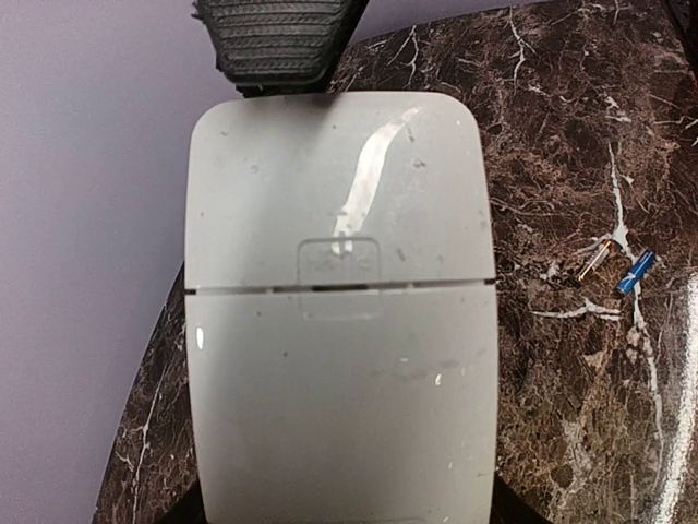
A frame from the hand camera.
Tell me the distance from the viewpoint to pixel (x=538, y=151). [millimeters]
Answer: Its depth is about 319 millimetres.
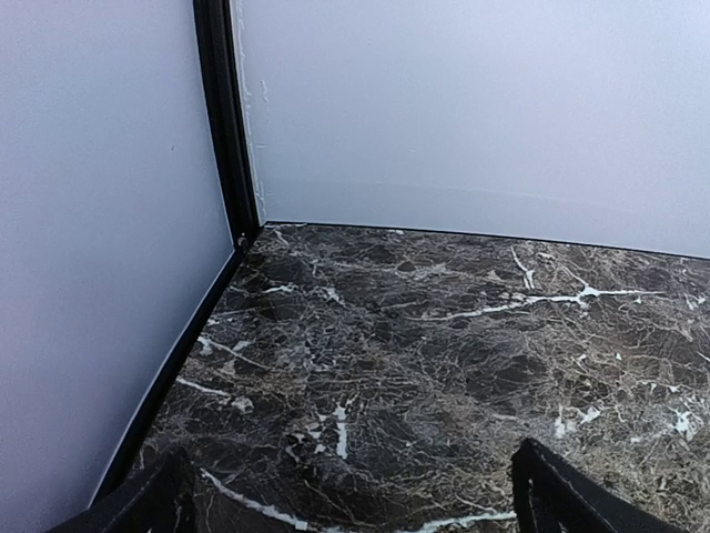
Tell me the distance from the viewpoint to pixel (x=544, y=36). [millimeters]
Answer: Its depth is about 299 millimetres.
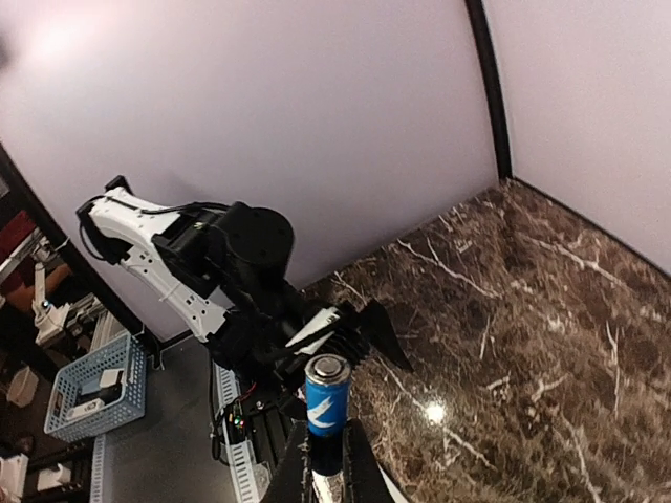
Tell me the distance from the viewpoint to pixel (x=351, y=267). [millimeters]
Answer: Its depth is about 798 millimetres.
